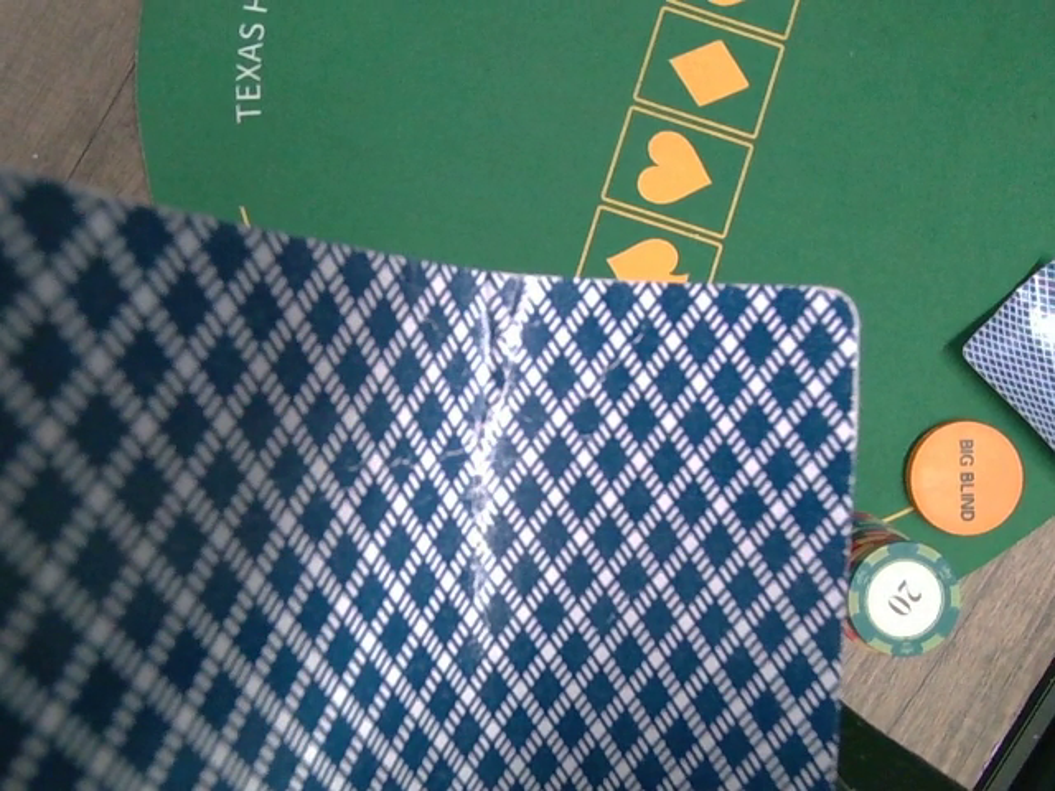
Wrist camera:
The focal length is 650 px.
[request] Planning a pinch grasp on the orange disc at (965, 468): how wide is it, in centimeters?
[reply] 5.0 centimeters.
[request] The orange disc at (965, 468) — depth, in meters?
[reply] 0.271 meters.
